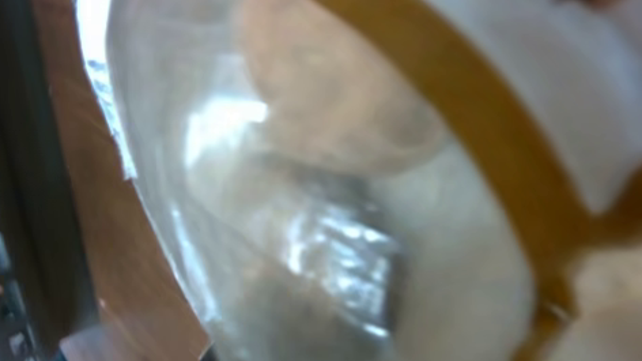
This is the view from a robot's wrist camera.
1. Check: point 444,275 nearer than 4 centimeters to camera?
no
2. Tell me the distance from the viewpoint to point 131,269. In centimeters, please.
It's 25 centimeters away.
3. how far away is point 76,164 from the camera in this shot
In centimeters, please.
That's 28 centimeters.
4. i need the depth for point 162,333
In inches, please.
Around 9 inches.
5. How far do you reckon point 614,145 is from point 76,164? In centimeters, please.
Roughly 29 centimeters.
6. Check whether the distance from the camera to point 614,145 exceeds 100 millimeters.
no
